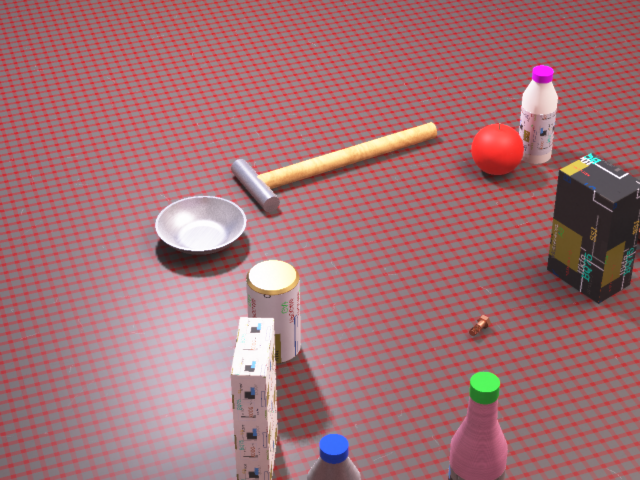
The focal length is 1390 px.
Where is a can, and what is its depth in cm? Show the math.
Pixel: (277, 303)
Edges: (248, 312), (299, 311)
Size in pixels = √((299 - 248)² + (312 - 311)²) = 51 px
Actual size ≈ 6.3 cm
Distance = focal length · actual size / size in pixels = 1390 · 6.3 / 51 = 171.7 cm
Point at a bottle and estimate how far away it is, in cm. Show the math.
Pixel: (538, 116)
Edges: (532, 163), (543, 66)
Size in pixels = √((543 - 532)² + (163 - 66)²) = 98 px
Actual size ≈ 15.5 cm
Distance = focal length · actual size / size in pixels = 1390 · 15.5 / 98 = 219.8 cm
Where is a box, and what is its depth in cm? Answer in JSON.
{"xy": [254, 399], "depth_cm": 150.8}
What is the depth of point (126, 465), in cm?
162.9
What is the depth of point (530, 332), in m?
1.811
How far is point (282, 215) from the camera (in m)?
2.017
